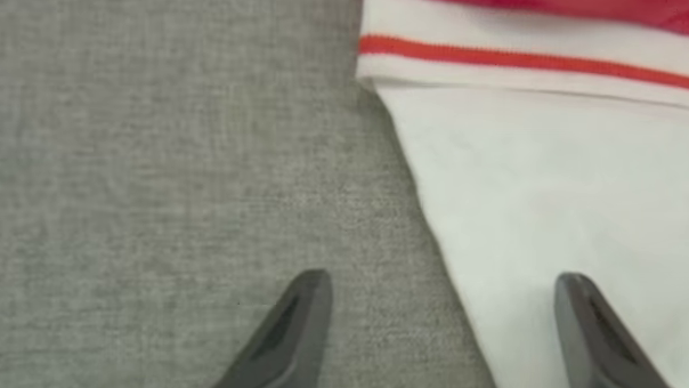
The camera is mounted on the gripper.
Operator: From this vantage point, how far off is pixel (625, 185)? Give it in centimeters. Return JSON.
Robot: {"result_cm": 11.6}
Operator: camera to pixel (366, 154) distance pls
Give it in centimeters. Return JSON.
Robot: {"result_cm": 11.9}
Operator: Where along the depth axis is pixel (507, 276), counting from the camera? Give it in centimeters. Return JSON.
Robot: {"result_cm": 11.0}
Operator: How far is it from pixel (366, 154) over to pixel (625, 185)? Give it in centimeters. Return JSON.
Robot: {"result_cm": 5.7}
Operator: Find the distance between pixel (646, 184) and the camera. Give it in centimeters. Return JSON.
Robot: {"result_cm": 11.6}
